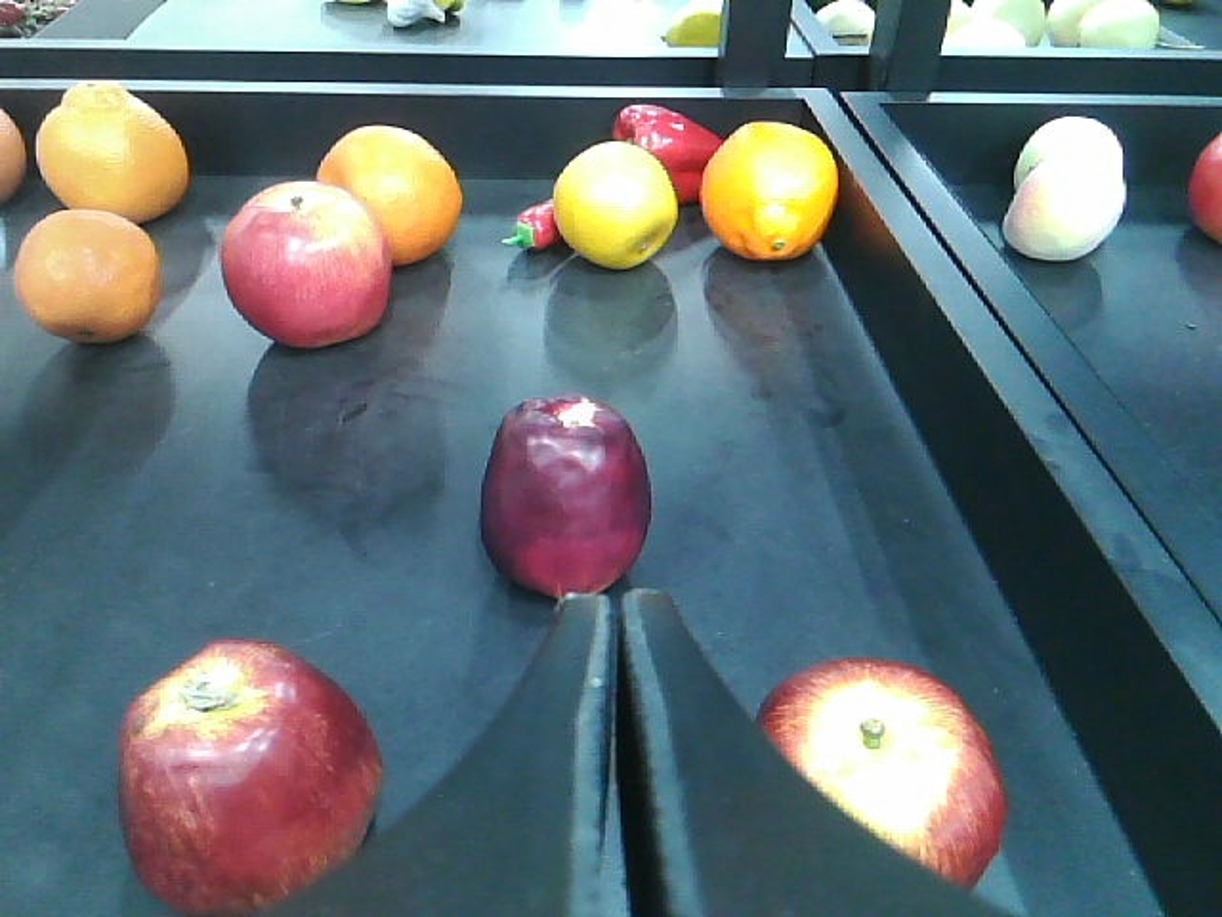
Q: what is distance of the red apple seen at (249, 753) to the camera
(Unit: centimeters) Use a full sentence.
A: The red apple seen at (249, 753) sits 27.0 centimeters from the camera.
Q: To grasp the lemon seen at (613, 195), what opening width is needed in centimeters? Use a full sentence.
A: Edge to edge, the lemon seen at (613, 195) spans 8.5 centimeters.
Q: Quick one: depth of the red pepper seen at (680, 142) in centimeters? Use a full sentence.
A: The distance between the lens and the red pepper seen at (680, 142) is 72.7 centimeters.
